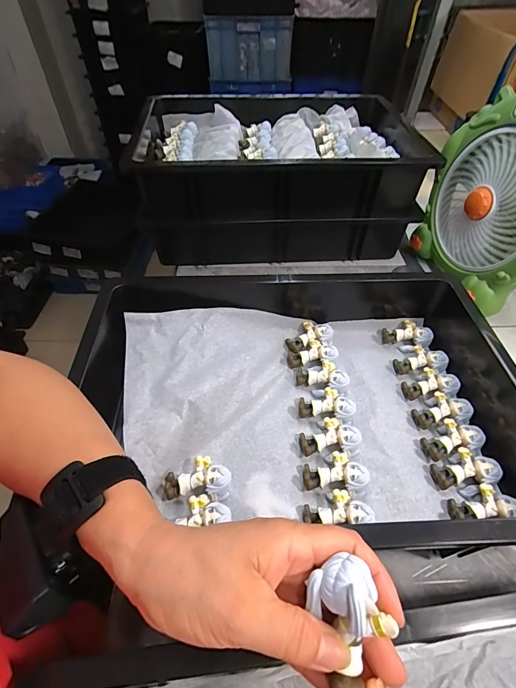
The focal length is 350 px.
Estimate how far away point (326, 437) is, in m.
0.36
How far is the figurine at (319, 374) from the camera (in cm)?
43.1
